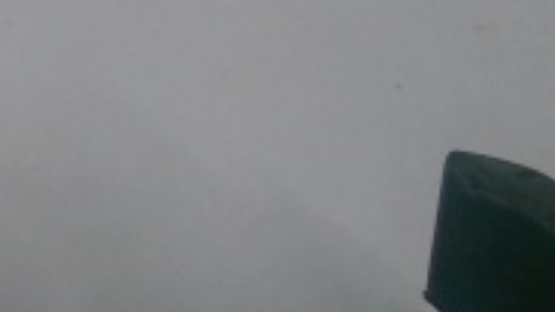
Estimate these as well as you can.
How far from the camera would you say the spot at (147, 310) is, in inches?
Approx. 5.5 in
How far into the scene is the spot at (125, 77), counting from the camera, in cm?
Approx. 17.6 cm
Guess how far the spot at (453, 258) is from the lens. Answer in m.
Approx. 0.097 m
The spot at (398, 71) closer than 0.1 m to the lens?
No
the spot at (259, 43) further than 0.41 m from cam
No
